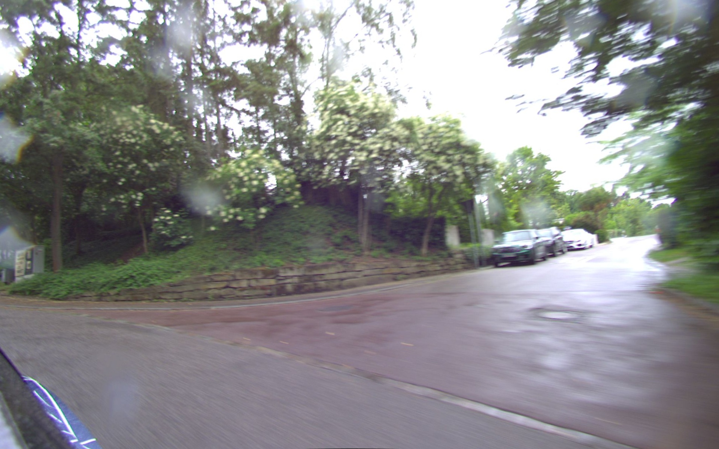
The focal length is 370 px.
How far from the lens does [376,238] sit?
15.1 m

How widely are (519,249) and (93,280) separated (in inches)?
620

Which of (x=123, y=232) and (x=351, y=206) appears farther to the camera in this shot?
(x=123, y=232)

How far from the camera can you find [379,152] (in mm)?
12502

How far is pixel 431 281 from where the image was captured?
1219 centimetres

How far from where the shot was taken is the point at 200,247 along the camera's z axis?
44.1ft

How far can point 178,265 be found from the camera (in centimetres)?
1238

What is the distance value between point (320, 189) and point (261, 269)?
5.43 m

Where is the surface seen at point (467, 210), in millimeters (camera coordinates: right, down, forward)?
(6109, -687, 20003)

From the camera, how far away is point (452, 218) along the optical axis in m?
16.4

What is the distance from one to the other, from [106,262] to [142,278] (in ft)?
16.8

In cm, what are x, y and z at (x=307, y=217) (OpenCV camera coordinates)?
(-181, -23, 1447)

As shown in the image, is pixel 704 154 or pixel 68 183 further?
pixel 68 183

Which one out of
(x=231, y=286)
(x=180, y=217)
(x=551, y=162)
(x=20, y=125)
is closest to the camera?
(x=231, y=286)

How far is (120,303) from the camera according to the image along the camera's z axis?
1073 centimetres

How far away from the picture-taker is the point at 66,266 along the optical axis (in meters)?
15.3

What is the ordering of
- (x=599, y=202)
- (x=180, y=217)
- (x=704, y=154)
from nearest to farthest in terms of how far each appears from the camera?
1. (x=704, y=154)
2. (x=180, y=217)
3. (x=599, y=202)

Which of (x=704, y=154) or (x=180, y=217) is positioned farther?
(x=180, y=217)

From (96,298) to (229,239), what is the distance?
432cm

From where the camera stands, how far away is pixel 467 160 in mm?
14441

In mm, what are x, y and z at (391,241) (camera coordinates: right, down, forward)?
(1515, 730, 15290)

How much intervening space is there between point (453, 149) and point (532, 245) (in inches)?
214

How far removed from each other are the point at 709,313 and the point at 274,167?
1027 cm
